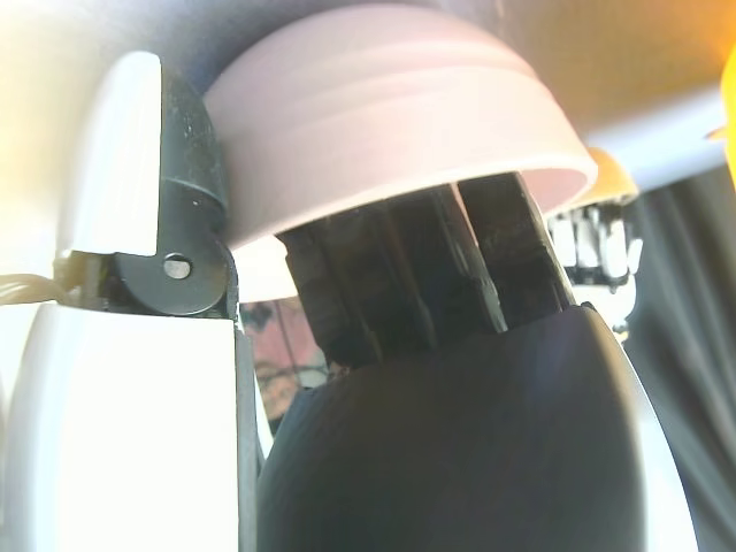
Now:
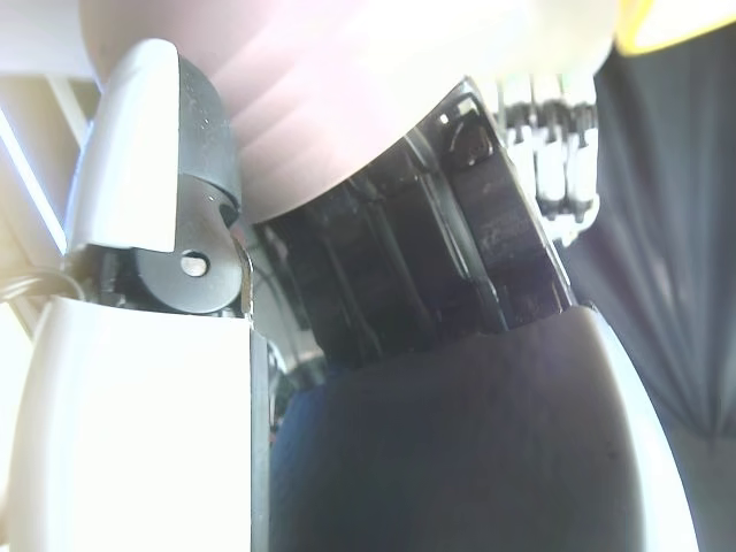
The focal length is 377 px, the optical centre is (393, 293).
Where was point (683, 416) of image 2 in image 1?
out of view
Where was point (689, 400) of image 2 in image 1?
out of view
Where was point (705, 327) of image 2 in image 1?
out of view
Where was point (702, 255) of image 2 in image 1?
out of view
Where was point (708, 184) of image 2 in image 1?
out of view
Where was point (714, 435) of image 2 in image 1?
out of view
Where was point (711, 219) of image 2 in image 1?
out of view
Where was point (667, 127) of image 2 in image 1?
out of view
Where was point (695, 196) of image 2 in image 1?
out of view
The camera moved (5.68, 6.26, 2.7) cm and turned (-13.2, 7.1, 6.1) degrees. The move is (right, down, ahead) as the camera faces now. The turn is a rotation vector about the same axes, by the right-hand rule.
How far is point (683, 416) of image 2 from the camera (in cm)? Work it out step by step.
Same point in image 1: out of view, so can't triangulate
Depth ≈ 79.3 cm
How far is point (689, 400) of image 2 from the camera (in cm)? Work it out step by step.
Same point in image 1: out of view, so can't triangulate
Depth ≈ 77.9 cm
